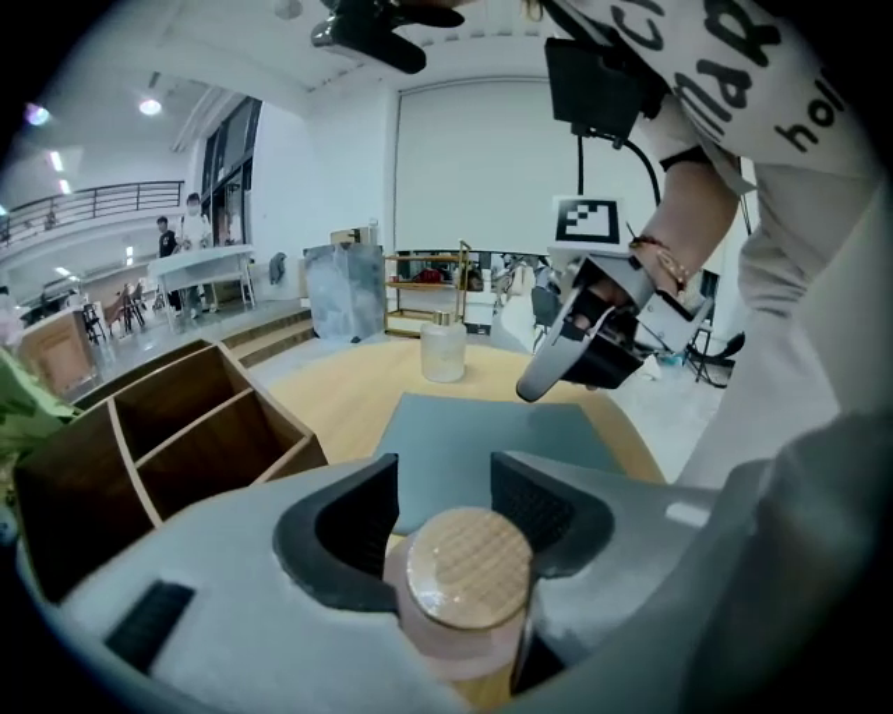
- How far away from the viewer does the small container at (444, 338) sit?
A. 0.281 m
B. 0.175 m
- A. 0.281 m
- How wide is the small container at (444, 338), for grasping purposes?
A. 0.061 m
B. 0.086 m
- A. 0.061 m
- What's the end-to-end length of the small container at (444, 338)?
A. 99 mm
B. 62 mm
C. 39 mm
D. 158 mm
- A. 99 mm
